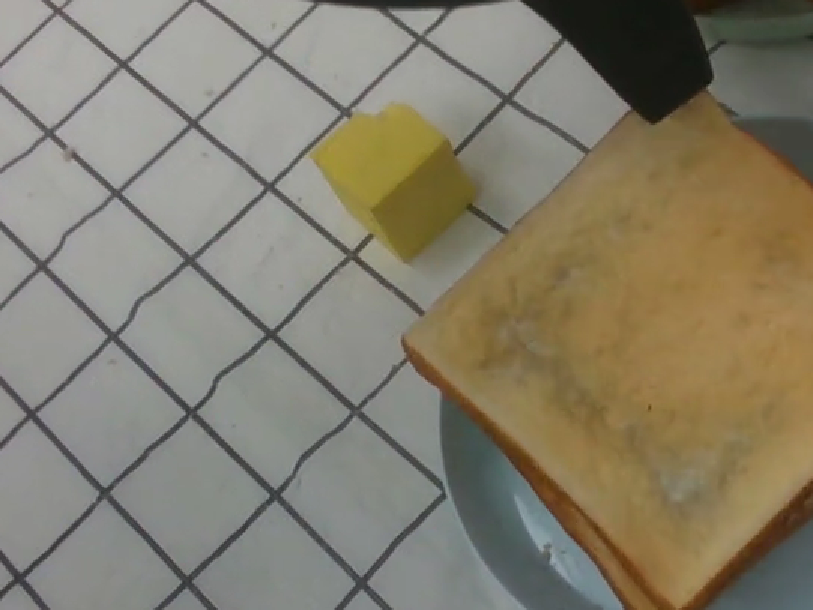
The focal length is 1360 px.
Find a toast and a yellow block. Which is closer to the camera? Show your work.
Toast: pixel (687, 337), depth ≈ 38.7 cm
Yellow block: pixel (386, 161), depth ≈ 46.0 cm
Compare the depths: 38.7 < 46.0
Answer: toast
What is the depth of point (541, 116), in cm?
49.6
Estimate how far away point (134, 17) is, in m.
0.578
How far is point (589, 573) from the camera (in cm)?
41.9
